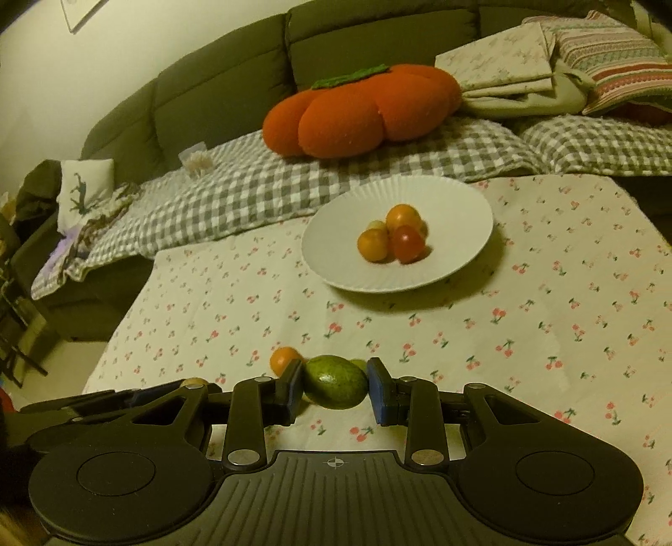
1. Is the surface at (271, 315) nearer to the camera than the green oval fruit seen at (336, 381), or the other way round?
The green oval fruit seen at (336, 381) sits closer.
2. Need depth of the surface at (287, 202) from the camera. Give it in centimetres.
I'd estimate 46.3 centimetres.
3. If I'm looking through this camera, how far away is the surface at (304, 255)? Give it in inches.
Somewhere near 12.9 inches.
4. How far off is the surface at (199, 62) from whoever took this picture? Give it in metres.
0.823 metres from the camera.
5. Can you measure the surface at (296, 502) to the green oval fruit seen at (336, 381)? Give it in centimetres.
Approximately 7.6 centimetres.
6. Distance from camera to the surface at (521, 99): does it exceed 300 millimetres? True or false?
true
